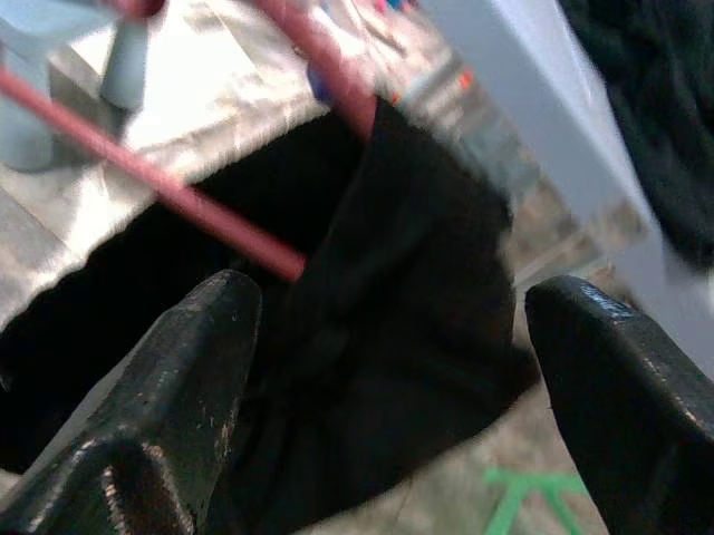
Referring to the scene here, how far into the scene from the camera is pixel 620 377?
6.7cm

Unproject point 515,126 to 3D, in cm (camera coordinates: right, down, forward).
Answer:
(11.4, -10.0, 32.9)

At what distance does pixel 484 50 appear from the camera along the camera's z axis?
31.4 cm

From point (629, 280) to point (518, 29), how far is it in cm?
20.0

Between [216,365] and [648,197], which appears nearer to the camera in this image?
[216,365]

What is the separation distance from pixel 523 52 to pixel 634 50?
151 mm

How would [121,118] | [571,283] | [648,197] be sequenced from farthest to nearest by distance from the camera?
1. [121,118]
2. [648,197]
3. [571,283]

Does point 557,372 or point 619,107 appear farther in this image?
point 619,107

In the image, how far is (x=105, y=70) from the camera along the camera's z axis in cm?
89.9

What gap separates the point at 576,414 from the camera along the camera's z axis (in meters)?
0.080

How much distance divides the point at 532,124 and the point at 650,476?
0.990ft

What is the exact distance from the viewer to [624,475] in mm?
68

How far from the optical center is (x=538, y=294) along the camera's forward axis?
9.5 centimetres

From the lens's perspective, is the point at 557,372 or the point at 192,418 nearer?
the point at 192,418

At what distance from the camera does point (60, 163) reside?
2.827ft

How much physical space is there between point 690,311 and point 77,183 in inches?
38.26

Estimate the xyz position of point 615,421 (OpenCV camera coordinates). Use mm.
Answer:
(39, 24, 69)

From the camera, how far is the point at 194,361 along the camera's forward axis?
64 mm

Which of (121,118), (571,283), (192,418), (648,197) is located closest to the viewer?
(192,418)

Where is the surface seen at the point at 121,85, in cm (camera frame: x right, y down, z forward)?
(-49.2, -36.8, 92.2)

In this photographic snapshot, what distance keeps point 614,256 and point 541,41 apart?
164 millimetres

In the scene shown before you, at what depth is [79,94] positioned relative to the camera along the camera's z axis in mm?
936

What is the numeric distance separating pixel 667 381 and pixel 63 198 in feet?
3.261
